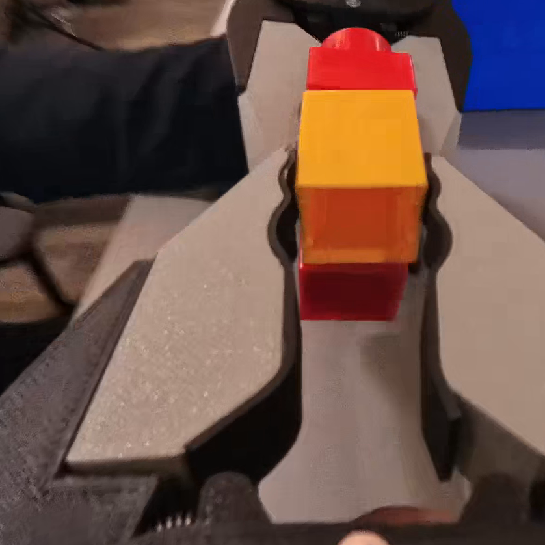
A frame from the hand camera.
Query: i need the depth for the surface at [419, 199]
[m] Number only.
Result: 0.118
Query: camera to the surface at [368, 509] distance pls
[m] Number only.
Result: 0.207
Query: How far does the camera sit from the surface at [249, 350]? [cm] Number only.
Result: 8.0
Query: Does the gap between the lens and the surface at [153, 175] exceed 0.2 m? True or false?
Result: true
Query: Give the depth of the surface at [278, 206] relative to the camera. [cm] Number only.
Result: 10.9
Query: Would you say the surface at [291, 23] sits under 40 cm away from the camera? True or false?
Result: true
